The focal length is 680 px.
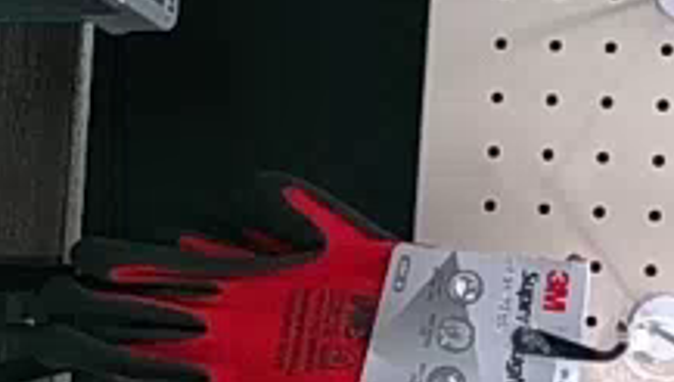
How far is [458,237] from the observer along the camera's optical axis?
1.182 feet

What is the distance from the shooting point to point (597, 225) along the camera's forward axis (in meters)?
0.34

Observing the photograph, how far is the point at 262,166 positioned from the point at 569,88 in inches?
8.03

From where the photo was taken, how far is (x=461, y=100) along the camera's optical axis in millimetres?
367

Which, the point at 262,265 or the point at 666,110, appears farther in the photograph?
the point at 666,110

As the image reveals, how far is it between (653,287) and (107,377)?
0.875ft

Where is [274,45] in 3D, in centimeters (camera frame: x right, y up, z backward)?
(-3.7, 9.3, -45.9)

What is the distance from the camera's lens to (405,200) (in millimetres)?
423

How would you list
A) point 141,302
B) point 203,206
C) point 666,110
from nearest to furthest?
point 141,302 → point 666,110 → point 203,206

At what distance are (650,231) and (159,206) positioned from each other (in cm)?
31.6

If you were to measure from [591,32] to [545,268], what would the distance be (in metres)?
0.15

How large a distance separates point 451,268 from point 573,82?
13.6 cm

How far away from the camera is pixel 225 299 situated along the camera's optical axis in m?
0.30

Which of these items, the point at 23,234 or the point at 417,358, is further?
the point at 23,234

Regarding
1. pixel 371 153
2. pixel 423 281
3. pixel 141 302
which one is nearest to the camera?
pixel 423 281

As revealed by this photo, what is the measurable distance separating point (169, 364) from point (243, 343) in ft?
0.11

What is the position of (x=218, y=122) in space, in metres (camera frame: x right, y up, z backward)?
(-0.074, 0.043, -0.468)

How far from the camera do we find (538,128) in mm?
354

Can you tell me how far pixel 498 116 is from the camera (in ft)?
1.18

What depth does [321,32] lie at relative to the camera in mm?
449

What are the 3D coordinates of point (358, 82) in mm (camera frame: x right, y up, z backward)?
(16, 68, -439)

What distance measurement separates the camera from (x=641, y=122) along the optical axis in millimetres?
339

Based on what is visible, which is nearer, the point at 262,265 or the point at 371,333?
the point at 371,333
